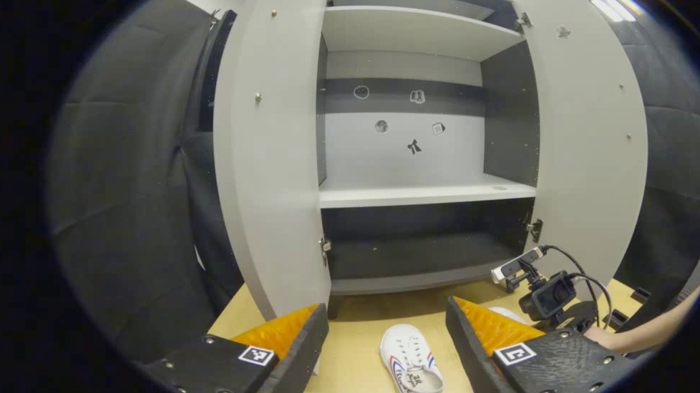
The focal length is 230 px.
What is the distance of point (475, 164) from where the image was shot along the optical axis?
0.614 m

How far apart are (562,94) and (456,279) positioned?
0.496m

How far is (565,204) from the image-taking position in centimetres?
29.0

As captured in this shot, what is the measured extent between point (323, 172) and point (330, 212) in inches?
6.36

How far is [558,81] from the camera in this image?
24.8 cm

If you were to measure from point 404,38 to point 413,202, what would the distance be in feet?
1.597

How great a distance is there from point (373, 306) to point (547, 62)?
77.1cm

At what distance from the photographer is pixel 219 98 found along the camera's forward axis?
0.122 metres

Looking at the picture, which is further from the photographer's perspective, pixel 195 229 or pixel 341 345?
pixel 195 229

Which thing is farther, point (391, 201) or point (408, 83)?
point (408, 83)

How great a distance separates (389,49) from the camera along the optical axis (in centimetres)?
51.8

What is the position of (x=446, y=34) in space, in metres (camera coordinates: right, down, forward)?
(0.225, -0.467, 0.396)

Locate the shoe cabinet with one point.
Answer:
(416, 145)

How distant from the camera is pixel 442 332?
381 mm

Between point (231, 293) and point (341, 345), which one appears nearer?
point (341, 345)

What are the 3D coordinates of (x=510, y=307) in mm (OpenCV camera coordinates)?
(380, 321, 395)

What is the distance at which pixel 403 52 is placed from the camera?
51.8 cm

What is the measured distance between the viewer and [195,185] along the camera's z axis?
2.247 ft
